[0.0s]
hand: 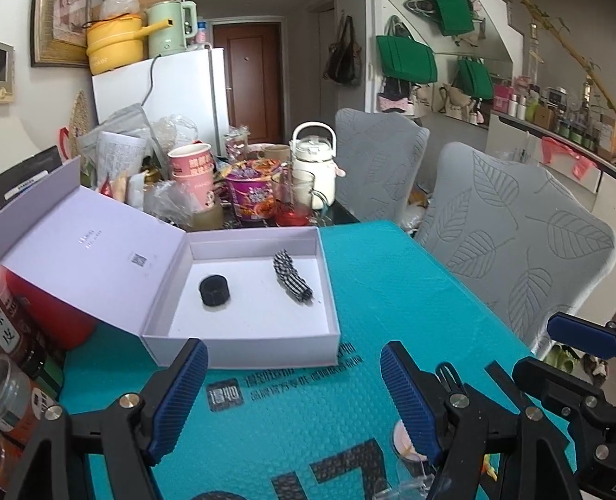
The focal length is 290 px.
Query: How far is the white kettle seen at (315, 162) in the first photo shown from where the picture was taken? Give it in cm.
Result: ~59.4 centimetres
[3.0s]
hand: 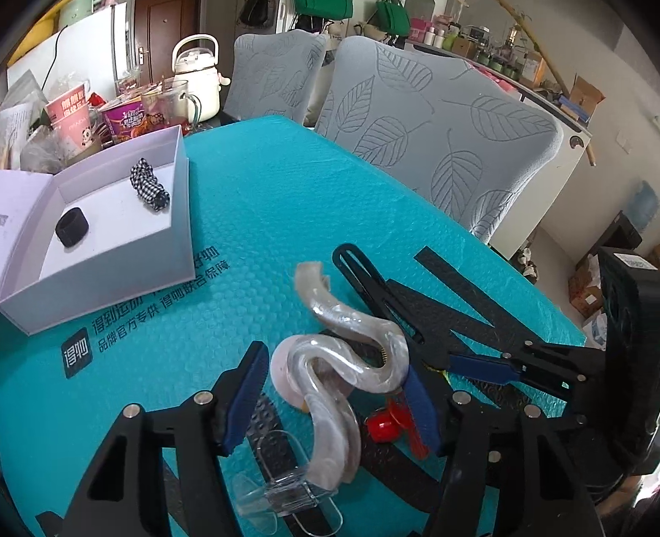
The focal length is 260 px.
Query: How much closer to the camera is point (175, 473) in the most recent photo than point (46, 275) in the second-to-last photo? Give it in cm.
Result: 12.9 centimetres
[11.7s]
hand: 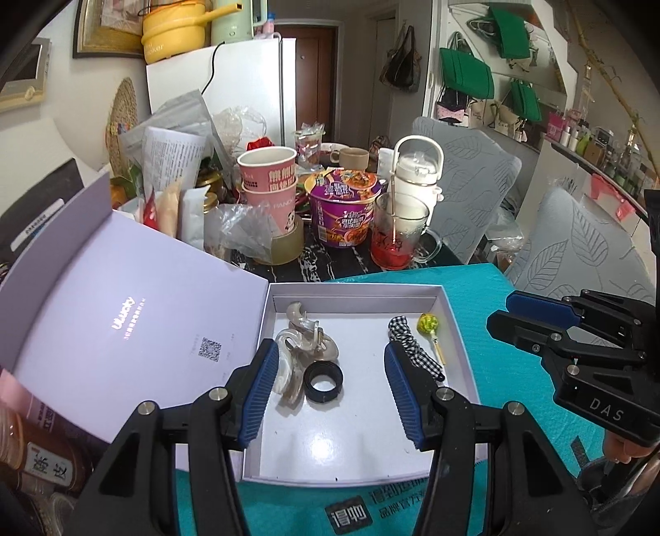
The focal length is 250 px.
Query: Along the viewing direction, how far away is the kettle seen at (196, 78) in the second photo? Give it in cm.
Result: ~33.9 centimetres
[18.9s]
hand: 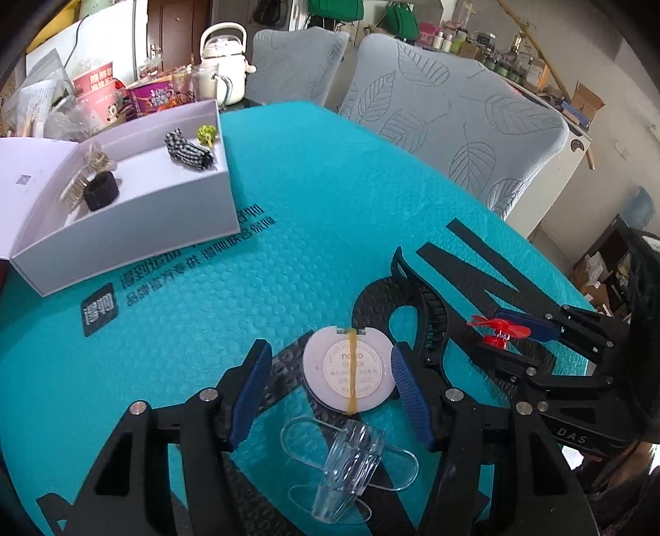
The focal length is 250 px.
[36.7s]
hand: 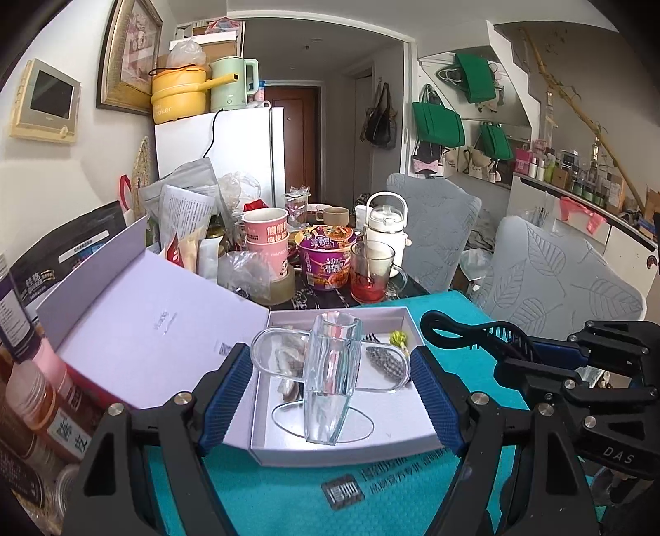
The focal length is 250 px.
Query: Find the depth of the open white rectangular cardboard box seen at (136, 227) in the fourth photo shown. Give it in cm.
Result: ~14.1 centimetres
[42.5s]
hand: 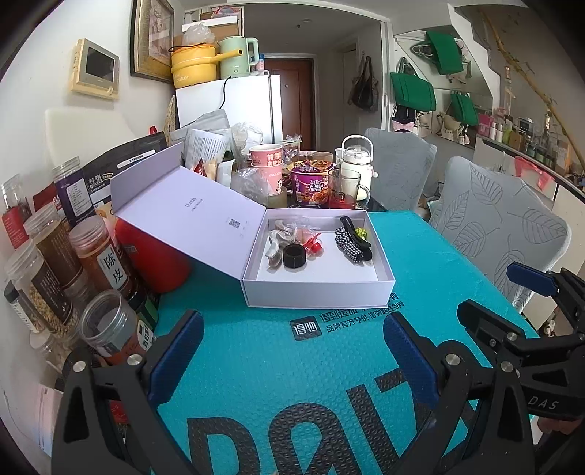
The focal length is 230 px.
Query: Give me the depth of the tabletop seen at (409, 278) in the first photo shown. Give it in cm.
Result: ~43.9 centimetres
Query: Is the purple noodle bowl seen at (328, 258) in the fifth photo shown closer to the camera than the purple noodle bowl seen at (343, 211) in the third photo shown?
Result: no
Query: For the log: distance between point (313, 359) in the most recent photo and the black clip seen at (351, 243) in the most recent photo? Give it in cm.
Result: ~23.6 centimetres
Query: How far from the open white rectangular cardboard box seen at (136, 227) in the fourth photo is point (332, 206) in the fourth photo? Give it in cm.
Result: ~16.8 centimetres
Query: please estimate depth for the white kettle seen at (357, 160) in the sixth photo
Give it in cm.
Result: ~58.5 centimetres
